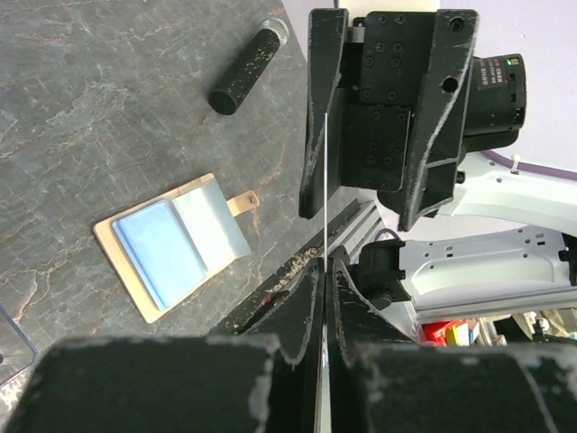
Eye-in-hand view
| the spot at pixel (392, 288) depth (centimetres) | 50.7 |
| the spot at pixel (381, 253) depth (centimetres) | 52.7 |
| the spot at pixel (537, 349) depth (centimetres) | 3.1 |
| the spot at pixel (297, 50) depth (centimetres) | 75.1 |
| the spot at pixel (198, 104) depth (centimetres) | 50.7 |
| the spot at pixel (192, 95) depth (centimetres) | 50.2 |
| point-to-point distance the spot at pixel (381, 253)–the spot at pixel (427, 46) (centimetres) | 36.2 |
